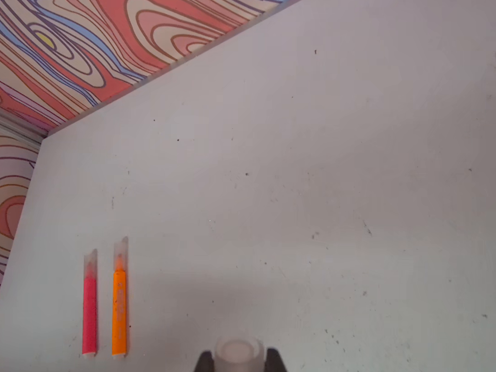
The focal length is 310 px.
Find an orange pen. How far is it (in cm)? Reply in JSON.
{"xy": [120, 249], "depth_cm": 43.4}
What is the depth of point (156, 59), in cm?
55.3
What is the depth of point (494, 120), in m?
0.242
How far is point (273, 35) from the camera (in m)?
0.411
